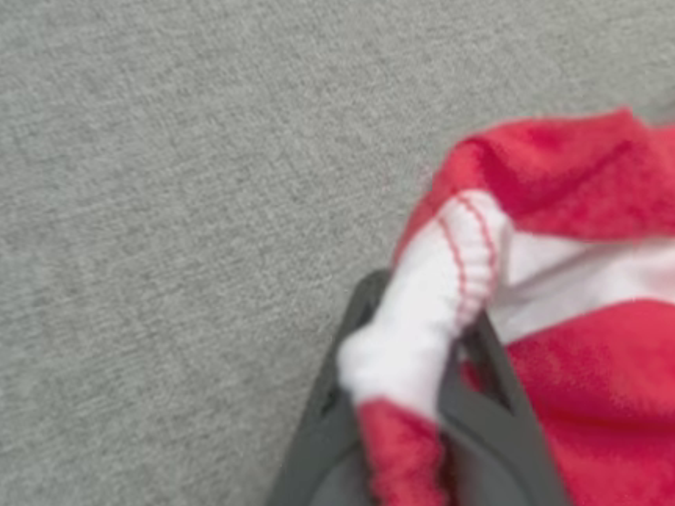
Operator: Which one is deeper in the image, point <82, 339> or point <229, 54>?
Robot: point <229, 54>
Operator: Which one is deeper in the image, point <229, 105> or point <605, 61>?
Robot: point <605, 61>
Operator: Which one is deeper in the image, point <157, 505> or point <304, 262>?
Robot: point <304, 262>
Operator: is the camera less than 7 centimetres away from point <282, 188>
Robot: no
